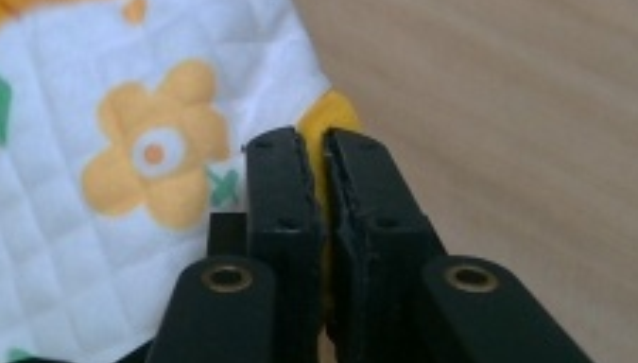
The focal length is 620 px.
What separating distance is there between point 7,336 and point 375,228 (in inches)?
2.28

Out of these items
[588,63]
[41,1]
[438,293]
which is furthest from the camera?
[588,63]

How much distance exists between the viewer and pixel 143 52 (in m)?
0.097

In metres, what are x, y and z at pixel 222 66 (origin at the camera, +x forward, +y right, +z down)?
(0.096, -0.015, -0.018)

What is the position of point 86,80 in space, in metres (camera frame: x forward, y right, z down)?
(0.095, -0.037, -0.016)

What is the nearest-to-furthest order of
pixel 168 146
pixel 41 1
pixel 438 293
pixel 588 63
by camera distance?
pixel 438 293 < pixel 168 146 < pixel 41 1 < pixel 588 63

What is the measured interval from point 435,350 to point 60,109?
66 millimetres

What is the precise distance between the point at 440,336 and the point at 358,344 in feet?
0.049

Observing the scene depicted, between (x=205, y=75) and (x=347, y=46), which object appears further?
(x=347, y=46)

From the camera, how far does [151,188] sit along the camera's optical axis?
9.0cm

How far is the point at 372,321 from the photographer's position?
78 millimetres

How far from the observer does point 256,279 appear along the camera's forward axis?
0.230 ft

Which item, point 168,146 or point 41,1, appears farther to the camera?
point 41,1

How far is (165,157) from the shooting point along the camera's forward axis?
9.1cm

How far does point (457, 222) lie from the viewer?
13.0 cm

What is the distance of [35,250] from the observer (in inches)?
3.60

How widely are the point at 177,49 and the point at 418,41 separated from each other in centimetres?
7.5

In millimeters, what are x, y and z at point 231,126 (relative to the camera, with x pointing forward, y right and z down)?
(95, -14, -9)

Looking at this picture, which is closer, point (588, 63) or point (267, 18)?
point (267, 18)

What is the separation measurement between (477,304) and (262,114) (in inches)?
1.79

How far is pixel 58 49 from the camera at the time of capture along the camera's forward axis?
99 millimetres

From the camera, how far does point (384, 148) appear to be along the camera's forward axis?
0.096 meters

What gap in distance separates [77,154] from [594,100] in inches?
4.42
